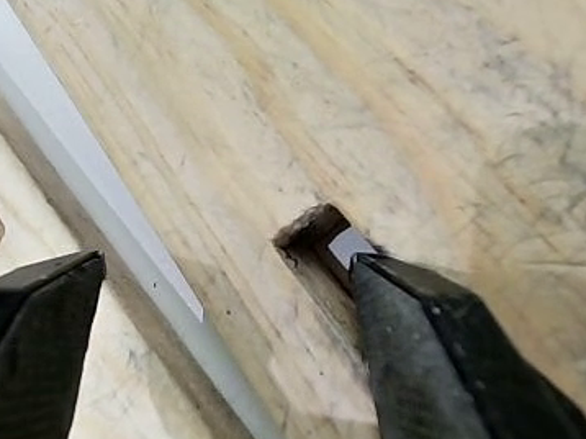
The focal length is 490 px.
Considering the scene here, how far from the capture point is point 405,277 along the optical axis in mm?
82

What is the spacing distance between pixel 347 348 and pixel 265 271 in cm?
2.1

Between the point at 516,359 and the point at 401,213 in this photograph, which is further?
the point at 401,213

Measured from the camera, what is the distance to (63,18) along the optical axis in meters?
0.126

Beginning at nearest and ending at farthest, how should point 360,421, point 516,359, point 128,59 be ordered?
point 516,359
point 360,421
point 128,59

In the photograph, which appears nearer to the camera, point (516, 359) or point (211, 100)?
point (516, 359)

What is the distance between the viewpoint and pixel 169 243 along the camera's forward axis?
105 millimetres

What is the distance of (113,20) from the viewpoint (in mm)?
122

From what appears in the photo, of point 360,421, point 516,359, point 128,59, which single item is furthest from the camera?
point 128,59

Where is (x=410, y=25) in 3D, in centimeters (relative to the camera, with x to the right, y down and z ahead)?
(2.3, -3.9, 10.6)

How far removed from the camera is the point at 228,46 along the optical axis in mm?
113

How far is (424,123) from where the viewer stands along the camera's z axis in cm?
9.8

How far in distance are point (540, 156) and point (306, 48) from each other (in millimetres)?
50

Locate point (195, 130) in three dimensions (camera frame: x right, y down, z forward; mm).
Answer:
(-22, -20, 110)

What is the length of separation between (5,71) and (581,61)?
6.30 inches

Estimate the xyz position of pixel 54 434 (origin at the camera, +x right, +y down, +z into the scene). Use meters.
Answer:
(-0.038, 0.035, 0.075)

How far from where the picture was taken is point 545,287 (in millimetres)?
87

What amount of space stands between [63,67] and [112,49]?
14mm

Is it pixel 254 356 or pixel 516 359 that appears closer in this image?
pixel 516 359

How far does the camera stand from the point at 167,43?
4.60 inches

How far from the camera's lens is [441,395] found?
0.065m

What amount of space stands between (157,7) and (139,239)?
0.059m
